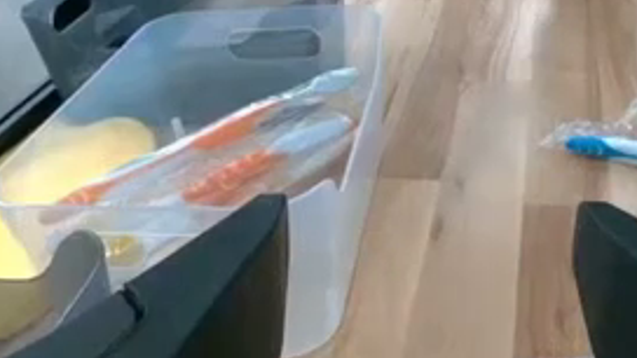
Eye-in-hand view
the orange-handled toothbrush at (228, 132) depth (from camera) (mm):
379
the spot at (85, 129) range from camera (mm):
428
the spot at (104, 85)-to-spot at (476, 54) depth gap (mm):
98
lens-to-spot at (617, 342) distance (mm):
92
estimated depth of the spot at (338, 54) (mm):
446
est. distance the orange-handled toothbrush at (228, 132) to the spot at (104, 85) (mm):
103
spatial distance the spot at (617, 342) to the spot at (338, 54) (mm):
367
